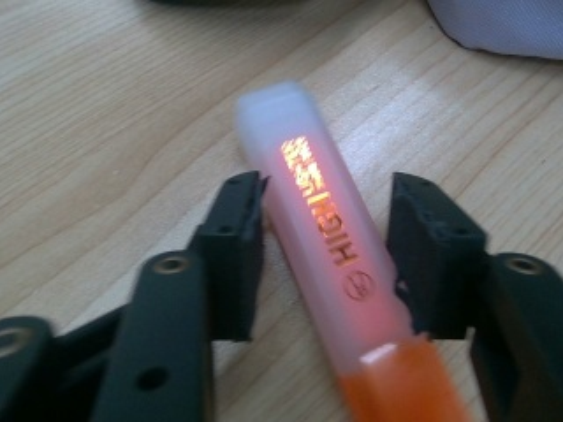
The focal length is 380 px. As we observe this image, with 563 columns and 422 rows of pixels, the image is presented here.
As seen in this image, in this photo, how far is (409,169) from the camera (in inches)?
4.62

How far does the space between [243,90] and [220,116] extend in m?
0.013

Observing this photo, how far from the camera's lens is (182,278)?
70 millimetres

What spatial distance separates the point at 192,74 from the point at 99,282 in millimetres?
73

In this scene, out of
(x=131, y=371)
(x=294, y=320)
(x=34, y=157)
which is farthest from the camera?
(x=34, y=157)

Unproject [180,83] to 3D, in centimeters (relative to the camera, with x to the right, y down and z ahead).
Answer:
(-3.4, -4.3, 13.1)

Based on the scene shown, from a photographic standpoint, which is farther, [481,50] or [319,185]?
[481,50]

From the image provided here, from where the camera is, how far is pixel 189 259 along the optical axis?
74 mm

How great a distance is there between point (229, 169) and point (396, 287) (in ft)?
0.204

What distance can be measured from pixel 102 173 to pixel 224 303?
6.8 cm

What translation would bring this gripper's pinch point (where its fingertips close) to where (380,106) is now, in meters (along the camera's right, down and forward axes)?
(0.017, -0.037, 0.015)

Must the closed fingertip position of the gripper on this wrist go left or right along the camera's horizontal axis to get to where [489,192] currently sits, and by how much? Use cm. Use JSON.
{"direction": "right", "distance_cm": 4.8}

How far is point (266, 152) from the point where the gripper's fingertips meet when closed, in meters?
0.030

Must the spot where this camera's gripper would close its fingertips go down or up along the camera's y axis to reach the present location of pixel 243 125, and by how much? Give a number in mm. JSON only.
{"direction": "up", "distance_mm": 24}

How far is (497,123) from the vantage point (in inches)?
4.80

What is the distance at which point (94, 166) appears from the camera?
0.121 metres

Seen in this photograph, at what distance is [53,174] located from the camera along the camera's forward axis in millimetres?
121

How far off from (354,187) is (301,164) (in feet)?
0.046

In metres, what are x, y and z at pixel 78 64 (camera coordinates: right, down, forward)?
(-0.070, -0.051, 0.135)

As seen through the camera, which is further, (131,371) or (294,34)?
(294,34)

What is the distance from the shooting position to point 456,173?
0.116 meters

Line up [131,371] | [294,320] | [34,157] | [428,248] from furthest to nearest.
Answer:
[34,157] > [294,320] > [428,248] > [131,371]

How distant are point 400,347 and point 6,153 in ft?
0.422

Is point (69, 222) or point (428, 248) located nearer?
point (428, 248)

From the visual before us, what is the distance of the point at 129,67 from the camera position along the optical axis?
13.4 cm

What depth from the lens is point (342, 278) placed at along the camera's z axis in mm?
84

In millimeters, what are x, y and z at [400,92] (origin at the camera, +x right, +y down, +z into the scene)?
(40, -40, 127)
